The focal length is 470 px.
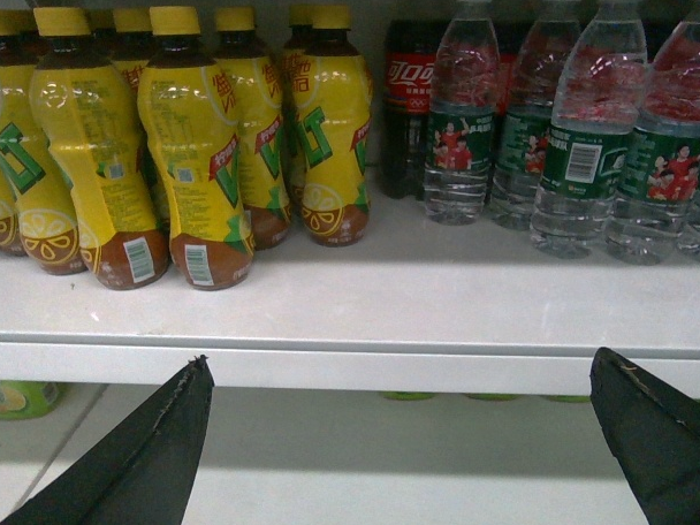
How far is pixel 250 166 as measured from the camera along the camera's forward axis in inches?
15.93

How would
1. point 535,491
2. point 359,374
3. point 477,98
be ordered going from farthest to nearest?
1. point 535,491
2. point 477,98
3. point 359,374

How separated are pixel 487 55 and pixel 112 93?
31.4 centimetres

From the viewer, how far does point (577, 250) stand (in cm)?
42.6

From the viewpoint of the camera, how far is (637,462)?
85 mm

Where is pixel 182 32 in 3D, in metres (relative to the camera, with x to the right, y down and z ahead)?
(-0.110, -0.151, 0.307)

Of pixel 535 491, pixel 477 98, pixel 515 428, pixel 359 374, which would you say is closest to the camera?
pixel 359 374

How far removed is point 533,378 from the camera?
326mm

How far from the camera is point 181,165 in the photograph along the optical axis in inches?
13.00

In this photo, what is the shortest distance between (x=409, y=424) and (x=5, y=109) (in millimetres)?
513

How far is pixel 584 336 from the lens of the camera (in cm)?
33.4

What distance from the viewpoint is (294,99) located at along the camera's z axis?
396 millimetres

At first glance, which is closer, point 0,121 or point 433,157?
point 0,121

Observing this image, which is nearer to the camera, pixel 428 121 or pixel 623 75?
pixel 623 75

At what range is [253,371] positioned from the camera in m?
0.33

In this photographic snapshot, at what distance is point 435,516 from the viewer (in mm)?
476

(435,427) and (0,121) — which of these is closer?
(0,121)

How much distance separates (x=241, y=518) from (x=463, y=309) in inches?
12.92

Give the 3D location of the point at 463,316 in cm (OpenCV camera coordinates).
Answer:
(8.8, 4.2, 35.8)

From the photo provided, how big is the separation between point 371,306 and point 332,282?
0.05 metres

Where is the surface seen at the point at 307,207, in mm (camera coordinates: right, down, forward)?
(-40, -51, 438)

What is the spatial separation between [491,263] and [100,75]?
344 mm

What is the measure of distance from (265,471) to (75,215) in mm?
338
